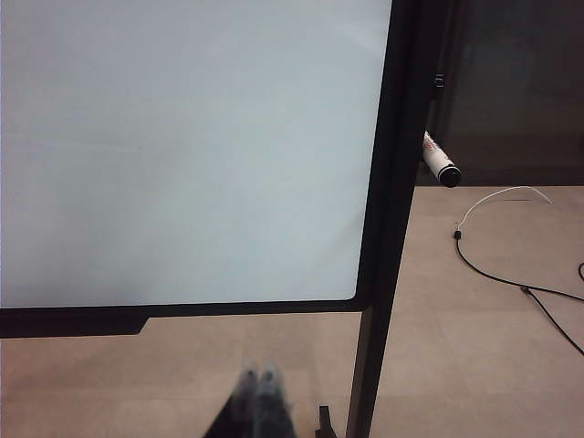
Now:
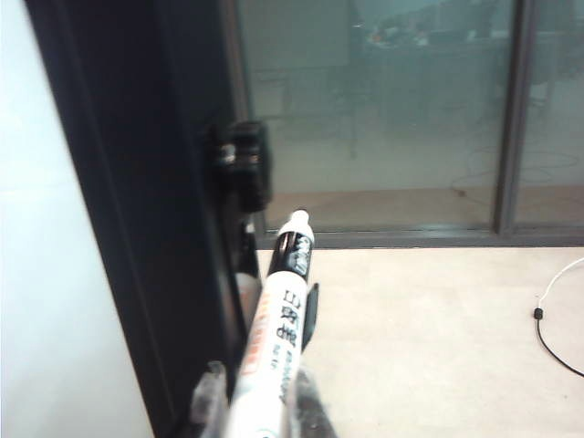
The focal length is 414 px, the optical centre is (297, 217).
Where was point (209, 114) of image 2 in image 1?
[432, 68]
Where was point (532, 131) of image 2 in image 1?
[461, 88]
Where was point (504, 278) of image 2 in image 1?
[432, 210]
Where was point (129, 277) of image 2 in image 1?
[395, 118]
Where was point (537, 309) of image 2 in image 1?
[456, 232]
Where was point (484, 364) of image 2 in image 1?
[418, 271]
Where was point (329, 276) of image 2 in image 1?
hidden
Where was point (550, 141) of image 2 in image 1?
[475, 97]
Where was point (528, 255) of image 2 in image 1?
[451, 192]
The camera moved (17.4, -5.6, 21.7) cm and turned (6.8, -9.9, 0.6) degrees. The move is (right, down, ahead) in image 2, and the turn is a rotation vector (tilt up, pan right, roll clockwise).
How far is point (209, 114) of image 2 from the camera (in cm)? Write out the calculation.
In image 1: (432, 68)
Lens distortion: small
Corrected for the turn = (432, 68) rotated by (-6.8, 9.9, -0.6) degrees = (509, 111)
Parallax in x = 509 − 209 = 300 px
Pixels from centre = 509 − 297 = 212 px
Depth = (focal length × move right − pixels from centre × move ahead) / parallax = (414 × 17.4 − 212 × 21.7) / 300 = (7203.6 − 4600.4) / 300 = 2603.2 / 300 = 8.7 cm
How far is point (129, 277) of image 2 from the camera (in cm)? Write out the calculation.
In image 1: (395, 118)
Lens distortion: small
Corrected for the turn = (395, 118) rotated by (-6.8, 9.9, -0.6) degrees = (471, 163)
Parallax in x = 471 − 129 = 342 px
Pixels from centre = 471 − 297 = 174 px
Depth = (focal length × move right − pixels from centre × move ahead) / parallax = (414 × 17.4 − 174 × 21.7) / 342 = (7203.6 − 3775.8) / 342 = 3427.8 / 342 = 10.0 cm
